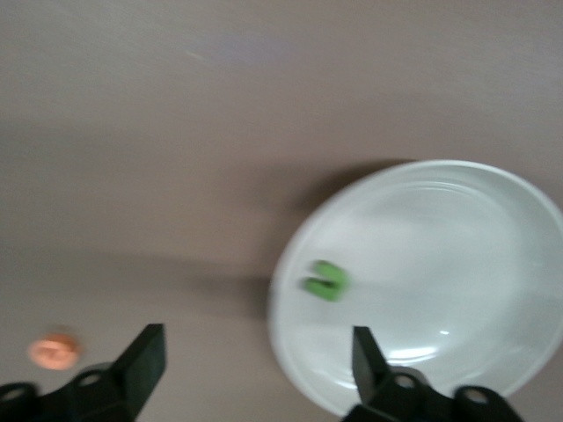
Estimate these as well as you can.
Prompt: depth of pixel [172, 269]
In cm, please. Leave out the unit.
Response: 23.5

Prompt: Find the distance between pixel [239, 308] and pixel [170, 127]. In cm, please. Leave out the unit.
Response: 13.2

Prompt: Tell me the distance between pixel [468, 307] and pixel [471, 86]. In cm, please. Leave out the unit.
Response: 15.0

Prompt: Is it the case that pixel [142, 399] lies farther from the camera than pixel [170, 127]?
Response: No

